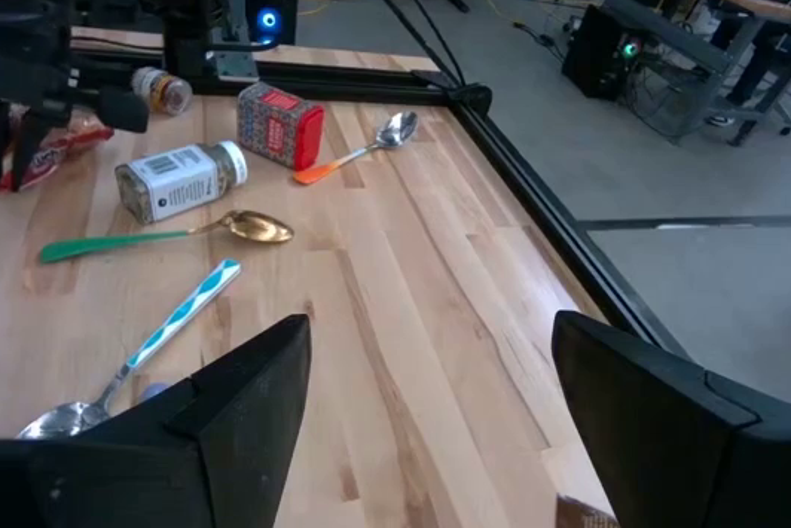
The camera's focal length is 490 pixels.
### Can the hand, opened 3 cm, get around the small bottle @ (173,180)? True or false?
false

### how long is the thing, the small bottle @ (173,180)
roughly 11.3 cm

### Can you estimate how far the small bottle @ (173,180) is from the spoon @ (397,128)?
roughly 28.2 cm

